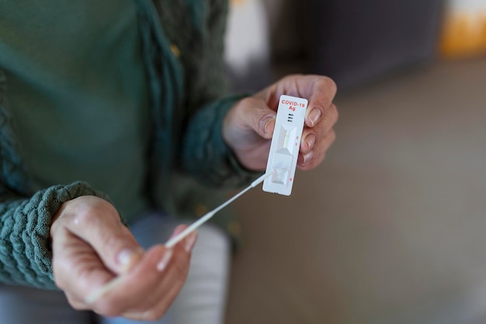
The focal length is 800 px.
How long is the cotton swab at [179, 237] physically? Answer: Roughly 0.140 metres.
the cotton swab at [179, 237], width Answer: Maybe 0.003 metres.
